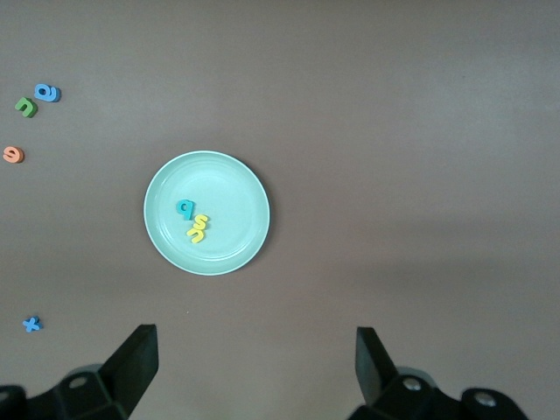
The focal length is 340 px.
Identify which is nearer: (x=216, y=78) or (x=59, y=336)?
(x=216, y=78)

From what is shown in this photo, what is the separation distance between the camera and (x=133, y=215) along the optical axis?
56.1 cm

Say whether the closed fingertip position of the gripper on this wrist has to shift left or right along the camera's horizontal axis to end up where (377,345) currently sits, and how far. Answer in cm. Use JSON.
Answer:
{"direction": "right", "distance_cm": 4.7}

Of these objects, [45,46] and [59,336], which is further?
[59,336]

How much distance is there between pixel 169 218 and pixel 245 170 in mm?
151

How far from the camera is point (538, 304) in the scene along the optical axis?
0.569 meters

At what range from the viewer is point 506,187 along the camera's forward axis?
1.758 feet

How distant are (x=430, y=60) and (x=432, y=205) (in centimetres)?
22.1

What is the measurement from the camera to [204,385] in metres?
0.614

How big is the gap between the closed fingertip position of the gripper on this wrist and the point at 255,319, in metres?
0.444

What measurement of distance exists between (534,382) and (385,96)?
0.564 metres

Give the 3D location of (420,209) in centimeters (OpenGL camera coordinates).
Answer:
(22.3, 0.3, -54.6)

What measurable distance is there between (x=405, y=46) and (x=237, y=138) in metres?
0.289

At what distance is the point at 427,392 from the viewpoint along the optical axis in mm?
101

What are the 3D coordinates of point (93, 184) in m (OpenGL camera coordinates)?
(-0.311, 0.045, -0.553)

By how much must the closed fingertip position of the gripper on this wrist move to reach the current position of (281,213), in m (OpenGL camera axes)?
(0.009, 0.057, -0.389)

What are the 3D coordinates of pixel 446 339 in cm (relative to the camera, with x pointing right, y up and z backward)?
(28.6, -22.4, -58.4)

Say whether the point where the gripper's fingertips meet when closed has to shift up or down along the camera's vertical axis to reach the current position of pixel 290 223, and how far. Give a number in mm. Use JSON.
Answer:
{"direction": "up", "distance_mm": 40}

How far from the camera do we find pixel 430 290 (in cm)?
56.9

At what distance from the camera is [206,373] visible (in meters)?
0.609

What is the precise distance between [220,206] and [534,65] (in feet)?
1.717

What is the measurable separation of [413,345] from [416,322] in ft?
0.142

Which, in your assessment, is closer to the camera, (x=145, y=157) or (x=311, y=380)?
(x=145, y=157)

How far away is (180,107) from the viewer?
1.729 ft

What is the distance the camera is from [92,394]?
101mm
